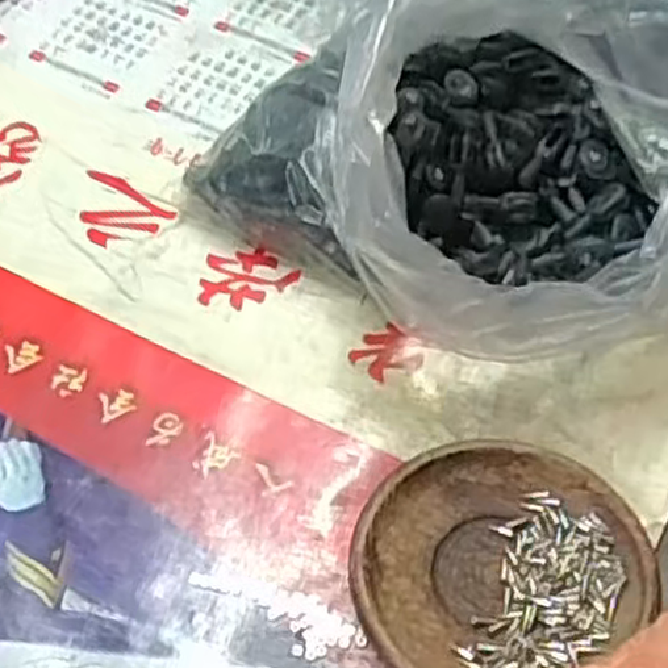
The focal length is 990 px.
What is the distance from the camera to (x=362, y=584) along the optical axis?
1.251ft

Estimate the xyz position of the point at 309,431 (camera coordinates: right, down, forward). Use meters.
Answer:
(-0.011, 0.044, 0.435)

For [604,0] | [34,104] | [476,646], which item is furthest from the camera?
[34,104]

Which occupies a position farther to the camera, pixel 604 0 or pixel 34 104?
pixel 34 104

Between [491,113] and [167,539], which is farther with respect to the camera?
[491,113]

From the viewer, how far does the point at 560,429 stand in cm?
43.6

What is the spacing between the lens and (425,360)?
1.493 feet

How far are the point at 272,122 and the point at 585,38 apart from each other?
14.7 cm

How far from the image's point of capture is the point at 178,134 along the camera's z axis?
539mm

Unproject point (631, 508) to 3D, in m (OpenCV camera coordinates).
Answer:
(0.122, 0.072, 0.406)

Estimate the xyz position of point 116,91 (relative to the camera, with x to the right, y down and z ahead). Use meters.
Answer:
(-0.121, -0.133, 0.557)

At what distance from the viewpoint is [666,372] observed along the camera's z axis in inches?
17.77

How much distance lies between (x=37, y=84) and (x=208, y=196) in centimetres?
14.4

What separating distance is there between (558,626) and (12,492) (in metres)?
0.236

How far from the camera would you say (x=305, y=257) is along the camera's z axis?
0.483 meters

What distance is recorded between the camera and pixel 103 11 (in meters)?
0.590

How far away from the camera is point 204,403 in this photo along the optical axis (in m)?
0.447

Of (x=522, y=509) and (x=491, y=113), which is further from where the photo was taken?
(x=491, y=113)

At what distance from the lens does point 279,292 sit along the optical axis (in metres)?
0.484

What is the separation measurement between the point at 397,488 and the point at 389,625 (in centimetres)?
5.8

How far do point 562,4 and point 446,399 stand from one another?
0.598ft

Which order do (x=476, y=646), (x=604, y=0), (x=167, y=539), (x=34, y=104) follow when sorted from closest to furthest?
(x=476, y=646)
(x=167, y=539)
(x=604, y=0)
(x=34, y=104)
